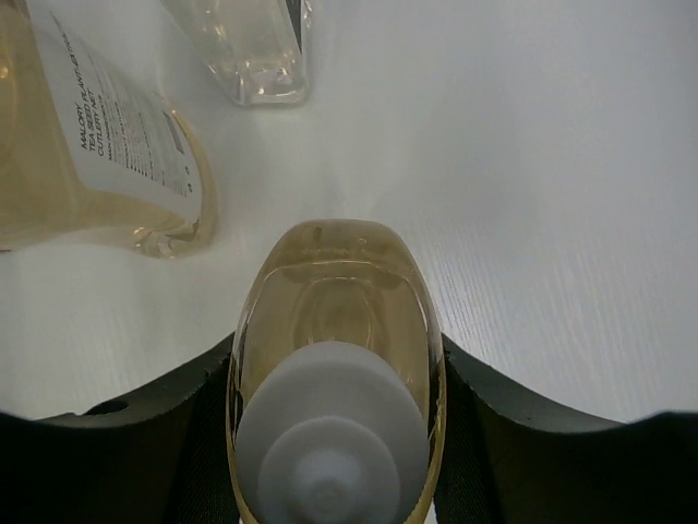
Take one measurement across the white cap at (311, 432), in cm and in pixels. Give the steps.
Physical span ≈ 3.5 cm
Endpoints: (237, 432), (426, 432)
Span in the image = 426 - 237 = 189 px
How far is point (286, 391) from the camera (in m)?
0.077
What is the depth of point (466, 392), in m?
0.086
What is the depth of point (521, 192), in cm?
24.5
